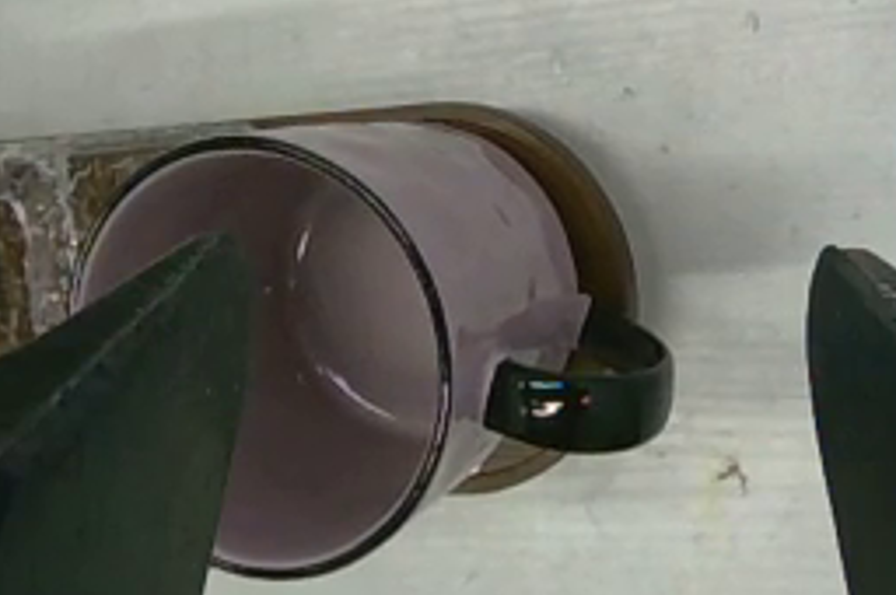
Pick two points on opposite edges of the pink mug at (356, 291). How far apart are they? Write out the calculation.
Actual span ≈ 7.7 cm
Edge pixels: (289, 127), (440, 496)
Span in the image = √((440 − 289)² + (496 − 127)²) = 399 px
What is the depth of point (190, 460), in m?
0.127
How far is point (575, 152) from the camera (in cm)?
36.7
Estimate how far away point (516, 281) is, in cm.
28.5
